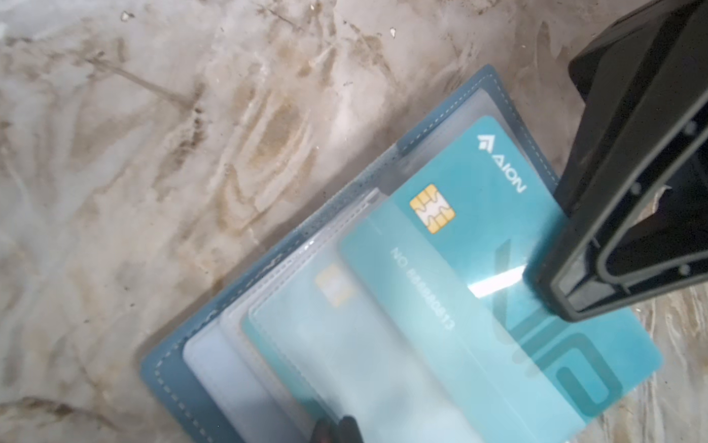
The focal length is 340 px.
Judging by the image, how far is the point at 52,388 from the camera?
8.2cm

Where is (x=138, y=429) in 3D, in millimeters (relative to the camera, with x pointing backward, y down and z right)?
(-86, 52, -58)

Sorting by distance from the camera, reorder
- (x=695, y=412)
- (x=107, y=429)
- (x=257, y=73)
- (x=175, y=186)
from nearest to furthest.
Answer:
(x=107, y=429) → (x=175, y=186) → (x=257, y=73) → (x=695, y=412)

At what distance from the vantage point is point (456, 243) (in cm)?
9.6

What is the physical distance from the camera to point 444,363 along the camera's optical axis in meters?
0.094

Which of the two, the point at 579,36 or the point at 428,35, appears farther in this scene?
the point at 579,36

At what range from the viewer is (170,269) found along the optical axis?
0.326ft

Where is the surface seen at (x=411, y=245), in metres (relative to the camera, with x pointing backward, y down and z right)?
(-0.096, 0.007, 0.016)

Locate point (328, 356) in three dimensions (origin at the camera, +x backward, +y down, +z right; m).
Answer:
(-0.094, 0.036, -0.007)

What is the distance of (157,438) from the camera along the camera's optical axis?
0.285 ft

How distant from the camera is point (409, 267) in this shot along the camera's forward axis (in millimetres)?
95

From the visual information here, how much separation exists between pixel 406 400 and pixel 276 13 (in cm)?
13.8

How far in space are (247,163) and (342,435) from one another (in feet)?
0.275

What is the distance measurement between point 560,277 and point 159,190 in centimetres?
11.8

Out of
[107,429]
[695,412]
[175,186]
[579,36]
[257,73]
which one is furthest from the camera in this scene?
[579,36]

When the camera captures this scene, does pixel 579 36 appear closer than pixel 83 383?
No

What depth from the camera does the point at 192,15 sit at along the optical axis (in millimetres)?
125

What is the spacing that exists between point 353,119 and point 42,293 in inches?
4.41

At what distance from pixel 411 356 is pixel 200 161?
87 millimetres

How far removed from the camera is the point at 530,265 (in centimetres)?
9.8

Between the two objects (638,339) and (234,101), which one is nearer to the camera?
(638,339)

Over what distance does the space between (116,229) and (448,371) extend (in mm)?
103

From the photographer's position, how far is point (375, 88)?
0.146 meters
